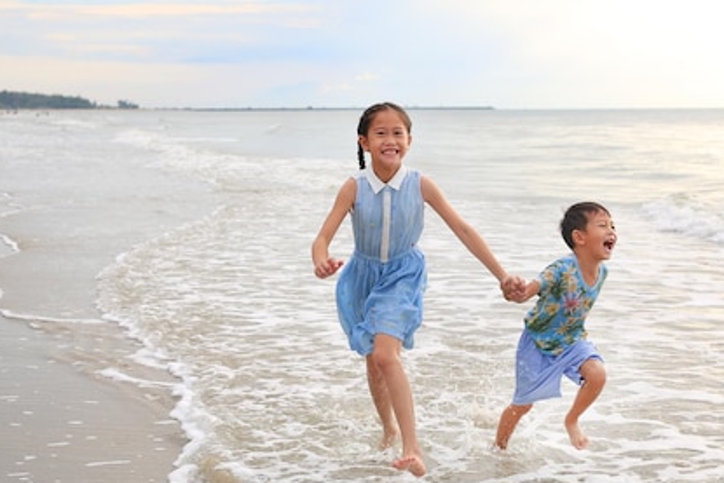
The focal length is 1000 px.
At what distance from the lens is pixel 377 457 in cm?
499

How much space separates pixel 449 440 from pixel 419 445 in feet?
1.25

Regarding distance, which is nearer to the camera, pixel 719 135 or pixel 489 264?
pixel 489 264

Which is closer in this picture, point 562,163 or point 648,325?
point 648,325

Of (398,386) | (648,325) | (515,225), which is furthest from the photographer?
(515,225)

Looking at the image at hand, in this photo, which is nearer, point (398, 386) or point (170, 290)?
point (398, 386)

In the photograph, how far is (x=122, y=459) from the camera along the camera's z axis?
4.88 meters

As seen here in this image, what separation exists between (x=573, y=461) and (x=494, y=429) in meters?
0.61

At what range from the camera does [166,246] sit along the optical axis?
1265 cm

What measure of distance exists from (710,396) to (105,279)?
6.27 meters

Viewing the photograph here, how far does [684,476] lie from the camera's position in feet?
15.2

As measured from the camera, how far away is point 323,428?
18.0ft

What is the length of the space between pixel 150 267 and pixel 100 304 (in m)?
2.05

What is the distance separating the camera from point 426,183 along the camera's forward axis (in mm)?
4917

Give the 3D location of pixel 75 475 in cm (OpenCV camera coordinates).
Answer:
(-130, 106, 461)

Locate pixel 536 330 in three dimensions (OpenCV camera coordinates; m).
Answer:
(0.86, 0.44, 4.89)

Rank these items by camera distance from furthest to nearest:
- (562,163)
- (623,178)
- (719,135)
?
(719,135) → (562,163) → (623,178)

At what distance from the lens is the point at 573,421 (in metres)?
4.89

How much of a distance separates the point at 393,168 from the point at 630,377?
2602 mm

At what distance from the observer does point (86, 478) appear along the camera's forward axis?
4567 mm

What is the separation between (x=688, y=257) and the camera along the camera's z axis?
12.1 meters

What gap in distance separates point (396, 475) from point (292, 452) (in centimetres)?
62

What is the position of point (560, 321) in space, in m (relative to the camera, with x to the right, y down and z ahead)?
(0.96, 0.39, 4.82)
